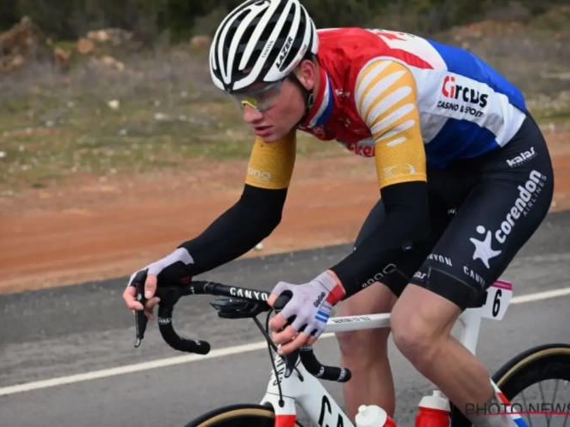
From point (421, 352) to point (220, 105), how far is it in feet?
37.1

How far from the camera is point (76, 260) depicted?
30.5 feet

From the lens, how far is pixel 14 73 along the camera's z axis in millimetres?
14004

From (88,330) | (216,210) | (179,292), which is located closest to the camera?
(179,292)

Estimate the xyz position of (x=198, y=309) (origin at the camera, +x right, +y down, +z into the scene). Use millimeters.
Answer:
(-585, 652, 7202)

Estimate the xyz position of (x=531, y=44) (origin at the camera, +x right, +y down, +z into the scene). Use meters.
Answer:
(4.04, -2.77, 17.49)

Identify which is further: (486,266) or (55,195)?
(55,195)

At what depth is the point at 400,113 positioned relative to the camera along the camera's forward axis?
333 cm

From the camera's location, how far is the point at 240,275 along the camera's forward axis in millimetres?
7938

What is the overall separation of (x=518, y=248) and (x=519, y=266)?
4.52m

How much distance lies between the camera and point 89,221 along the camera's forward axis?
1063cm

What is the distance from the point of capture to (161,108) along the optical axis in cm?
1414

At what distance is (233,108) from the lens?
1447cm

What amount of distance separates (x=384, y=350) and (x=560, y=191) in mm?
8028

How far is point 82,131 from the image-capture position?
43.2 ft

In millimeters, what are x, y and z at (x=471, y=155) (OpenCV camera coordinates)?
(667, -207, 3814)

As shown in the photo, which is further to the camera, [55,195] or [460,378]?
[55,195]

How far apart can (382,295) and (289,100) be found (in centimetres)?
95

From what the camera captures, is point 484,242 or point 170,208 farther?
point 170,208

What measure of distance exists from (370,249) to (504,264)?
0.69 metres

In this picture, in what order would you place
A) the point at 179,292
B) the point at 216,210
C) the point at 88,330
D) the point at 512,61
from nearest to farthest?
the point at 179,292, the point at 88,330, the point at 216,210, the point at 512,61

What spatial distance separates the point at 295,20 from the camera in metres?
3.34

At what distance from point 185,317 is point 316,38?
3856mm
